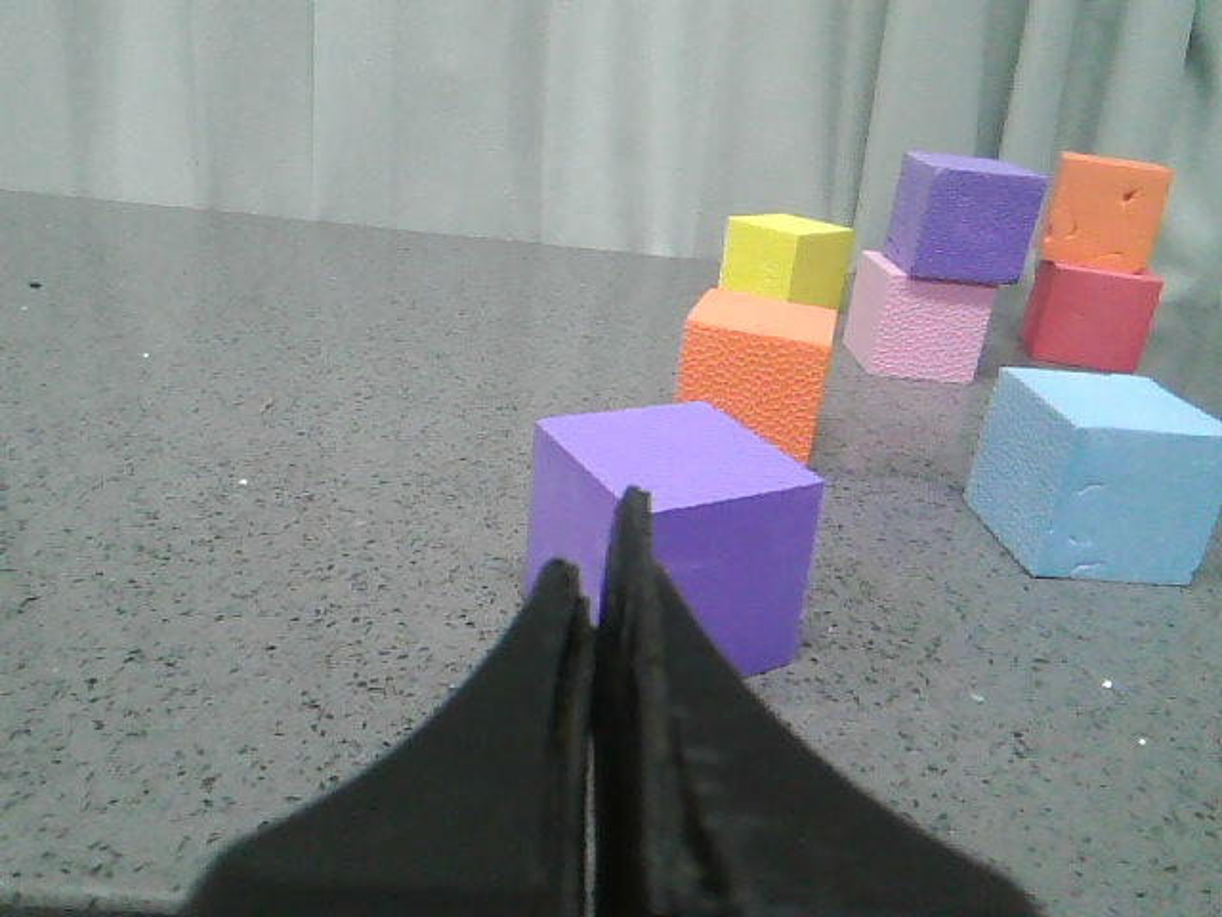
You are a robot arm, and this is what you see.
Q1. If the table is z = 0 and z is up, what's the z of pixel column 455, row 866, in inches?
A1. 4.6 inches

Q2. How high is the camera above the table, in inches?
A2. 6.5 inches

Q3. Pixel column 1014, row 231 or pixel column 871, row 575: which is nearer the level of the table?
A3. Pixel column 871, row 575

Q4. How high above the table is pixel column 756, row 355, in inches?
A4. 2.0 inches

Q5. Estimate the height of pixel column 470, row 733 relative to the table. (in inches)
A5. 4.3 inches

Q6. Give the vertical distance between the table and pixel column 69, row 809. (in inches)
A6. 0.0 inches

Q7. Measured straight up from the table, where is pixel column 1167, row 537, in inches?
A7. 0.8 inches

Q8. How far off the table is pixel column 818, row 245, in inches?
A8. 2.0 inches

